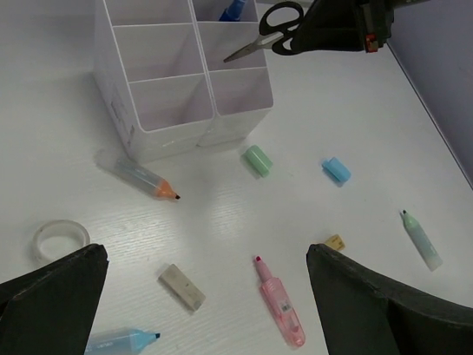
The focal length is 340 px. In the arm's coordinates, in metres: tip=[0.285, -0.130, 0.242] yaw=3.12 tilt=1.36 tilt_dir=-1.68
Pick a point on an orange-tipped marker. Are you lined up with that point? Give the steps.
Orange-tipped marker: pixel (146, 178)
Spot straight below the gripper: (131, 322)
Error right in the picture ≈ -0.002 m
Error up in the picture ≈ 0.160 m
Picture right, in the arm's axes = (cos(yaw), sin(yaw)) = (cos(3.12), sin(3.12)) = (-1.000, 0.022)
Picture up, in the arm's axes = (-sin(yaw), cos(yaw)) = (-0.022, -1.000)
Move = error right × picture right + error up × picture up = -0.002 × (-1.000, 0.022) + 0.160 × (-0.022, -1.000) = (-0.002, -0.160) m
Target = tip + move = (0.285, -0.130) + (-0.002, -0.160) = (0.283, -0.290) m
Length of the move = √((-0.002)² + (-0.160)²) = 0.160 m
Lined up (within 0.02 m)? 0.160 ≥ 0.02, so no
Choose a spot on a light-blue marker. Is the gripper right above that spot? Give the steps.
Light-blue marker: pixel (117, 345)
Spot straight below the gripper: (131, 322)
Error right in the picture ≈ -0.012 m
Error up in the picture ≈ -0.022 m
Picture right, in the arm's axes = (cos(yaw), sin(yaw)) = (cos(3.12), sin(3.12)) = (-1.000, 0.022)
Picture up, in the arm's axes = (-sin(yaw), cos(yaw)) = (-0.022, -1.000)
Move = error right × picture right + error up × picture up = -0.012 × (-1.000, 0.022) + (-0.022) × (-0.022, -1.000) = (0.012, 0.022) m
Target = tip + move = (0.285, -0.130) + (0.012, 0.022) = (0.297, -0.108) m
Length of the move = √(0.012² + 0.022²) = 0.025 m
Lined up (within 0.02 m)? 0.025 ≥ 0.02, so no
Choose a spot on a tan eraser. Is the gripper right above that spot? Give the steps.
Tan eraser: pixel (180, 287)
Spot straight below the gripper: (131, 322)
Error right in the picture ≈ 0.048 m
Error up in the picture ≈ 0.038 m
Picture right, in the arm's axes = (cos(yaw), sin(yaw)) = (cos(3.12), sin(3.12)) = (-1.000, 0.022)
Picture up, in the arm's axes = (-sin(yaw), cos(yaw)) = (-0.022, -1.000)
Move = error right × picture right + error up × picture up = 0.048 × (-1.000, 0.022) + 0.038 × (-0.022, -1.000) = (-0.049, -0.037) m
Target = tip + move = (0.285, -0.130) + (-0.049, -0.037) = (0.236, -0.167) m
Length of the move = √((-0.049)² + (-0.037)²) = 0.061 m
Lined up (within 0.02 m)? 0.061 ≥ 0.02, so no
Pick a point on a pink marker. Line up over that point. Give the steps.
Pink marker: pixel (279, 299)
Spot straight below the gripper: (131, 322)
Error right in the picture ≈ 0.168 m
Error up in the picture ≈ 0.034 m
Picture right, in the arm's axes = (cos(yaw), sin(yaw)) = (cos(3.12), sin(3.12)) = (-1.000, 0.022)
Picture up, in the arm's axes = (-sin(yaw), cos(yaw)) = (-0.022, -1.000)
Move = error right × picture right + error up × picture up = 0.168 × (-1.000, 0.022) + 0.034 × (-0.022, -1.000) = (-0.169, -0.030) m
Target = tip + move = (0.285, -0.130) + (-0.169, -0.030) = (0.116, -0.160) m
Length of the move = √((-0.169)² + (-0.030)²) = 0.172 m
Lined up before moving (within 0.02 m)? 0.172 ≥ 0.02, so no
